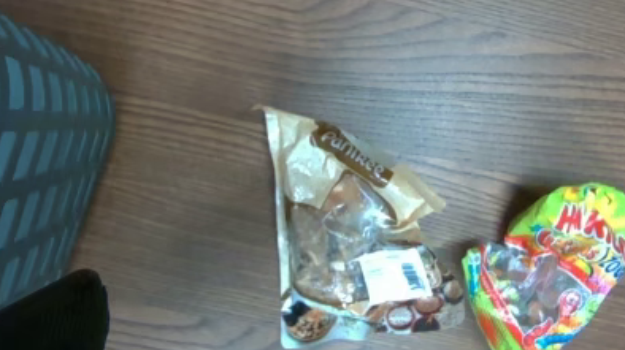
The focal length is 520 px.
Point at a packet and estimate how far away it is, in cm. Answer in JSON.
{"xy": [544, 276], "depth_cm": 40.0}
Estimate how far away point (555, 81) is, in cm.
44.7
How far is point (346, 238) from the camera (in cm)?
39.0
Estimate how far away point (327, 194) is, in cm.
40.3
